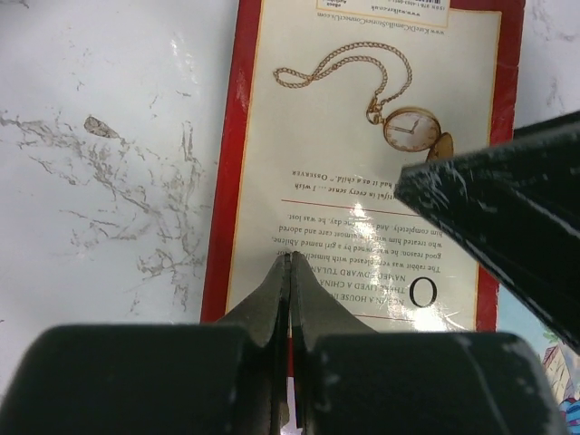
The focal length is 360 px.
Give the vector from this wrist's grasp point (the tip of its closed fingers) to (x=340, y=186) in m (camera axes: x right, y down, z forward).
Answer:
(0.021, -0.033, 0.006)

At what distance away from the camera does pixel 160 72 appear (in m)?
0.164

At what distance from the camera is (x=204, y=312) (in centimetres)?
15.5

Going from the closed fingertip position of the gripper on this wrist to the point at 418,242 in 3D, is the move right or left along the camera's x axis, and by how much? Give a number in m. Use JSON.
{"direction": "right", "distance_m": 0.056}

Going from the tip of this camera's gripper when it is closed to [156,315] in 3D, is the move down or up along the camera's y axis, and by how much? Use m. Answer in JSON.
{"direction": "down", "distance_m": 0.026}

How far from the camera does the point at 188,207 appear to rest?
16.5 centimetres

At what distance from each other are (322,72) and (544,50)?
0.140m

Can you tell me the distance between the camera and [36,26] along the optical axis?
15.5 centimetres

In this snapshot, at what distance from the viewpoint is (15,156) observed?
0.153 m

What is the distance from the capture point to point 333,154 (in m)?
0.155

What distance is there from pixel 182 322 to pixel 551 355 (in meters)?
0.186

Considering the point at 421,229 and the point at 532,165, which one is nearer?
the point at 532,165

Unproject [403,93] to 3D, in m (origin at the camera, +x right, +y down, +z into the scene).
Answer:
(0.048, -0.056, 0.157)

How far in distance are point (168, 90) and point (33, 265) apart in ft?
0.322

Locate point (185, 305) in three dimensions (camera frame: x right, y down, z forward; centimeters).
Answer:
(-5.1, 4.0, 16.4)

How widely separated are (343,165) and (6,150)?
5.78 inches

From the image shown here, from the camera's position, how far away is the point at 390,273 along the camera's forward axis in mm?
155

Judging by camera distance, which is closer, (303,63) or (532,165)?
(532,165)

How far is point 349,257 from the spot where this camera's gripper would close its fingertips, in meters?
0.026

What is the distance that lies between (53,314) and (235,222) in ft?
0.297

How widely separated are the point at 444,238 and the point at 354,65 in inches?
3.40

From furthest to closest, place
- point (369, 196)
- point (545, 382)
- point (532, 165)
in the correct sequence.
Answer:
point (369, 196), point (532, 165), point (545, 382)

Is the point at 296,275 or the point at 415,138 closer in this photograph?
the point at 296,275

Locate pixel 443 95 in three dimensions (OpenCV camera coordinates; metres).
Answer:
(0.066, -0.055, 0.158)

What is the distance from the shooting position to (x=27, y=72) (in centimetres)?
15.4

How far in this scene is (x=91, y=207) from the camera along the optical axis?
0.519ft

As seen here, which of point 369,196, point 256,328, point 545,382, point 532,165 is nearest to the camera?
point 545,382
